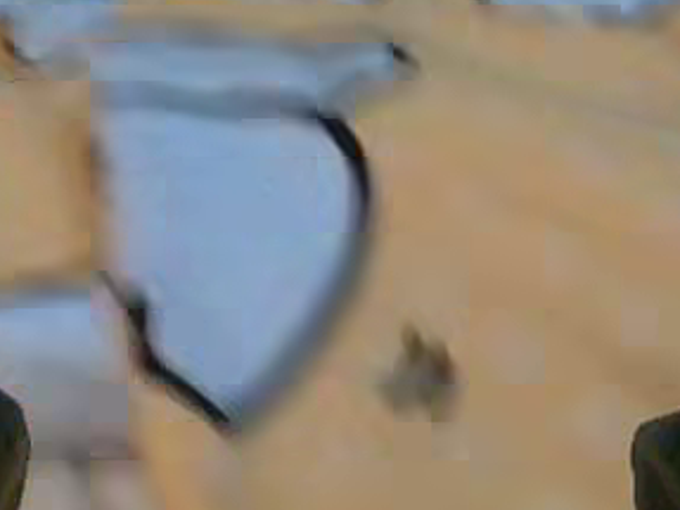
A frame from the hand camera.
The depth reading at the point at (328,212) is twenty-seven centimetres.
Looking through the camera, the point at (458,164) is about twenty-eight centimetres away.
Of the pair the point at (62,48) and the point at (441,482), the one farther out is the point at (62,48).
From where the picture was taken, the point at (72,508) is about twenty-five centimetres away.
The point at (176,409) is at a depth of twenty-three centimetres.
